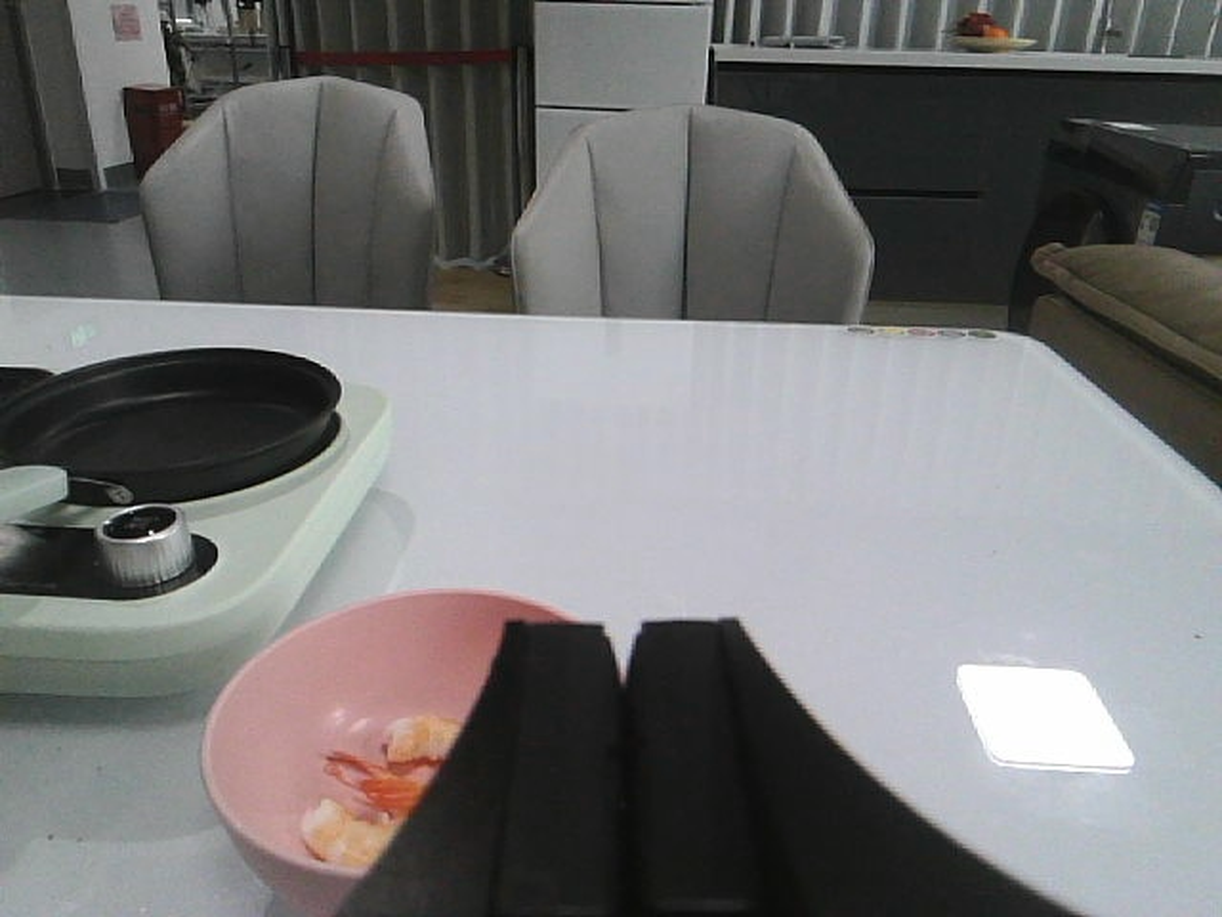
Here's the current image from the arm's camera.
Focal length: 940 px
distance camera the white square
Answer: 0.397 m
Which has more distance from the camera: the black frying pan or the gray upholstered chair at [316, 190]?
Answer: The gray upholstered chair
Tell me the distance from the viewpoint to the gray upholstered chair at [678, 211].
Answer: 1.340 m
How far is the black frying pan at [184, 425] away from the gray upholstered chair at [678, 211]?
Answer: 0.938 m
